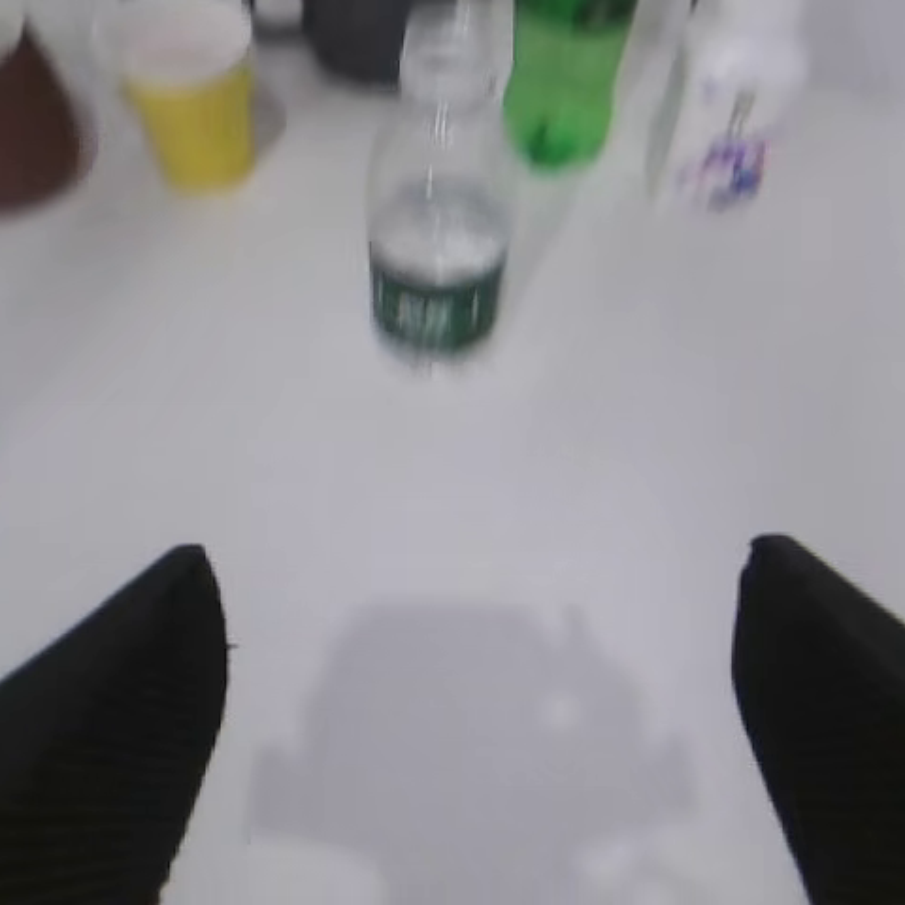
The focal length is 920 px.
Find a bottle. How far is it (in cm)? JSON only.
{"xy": [440, 225], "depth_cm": 33.1}
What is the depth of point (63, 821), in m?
0.08
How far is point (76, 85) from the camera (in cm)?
52.1
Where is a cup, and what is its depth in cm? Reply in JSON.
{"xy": [180, 61], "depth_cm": 44.6}
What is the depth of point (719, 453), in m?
0.41
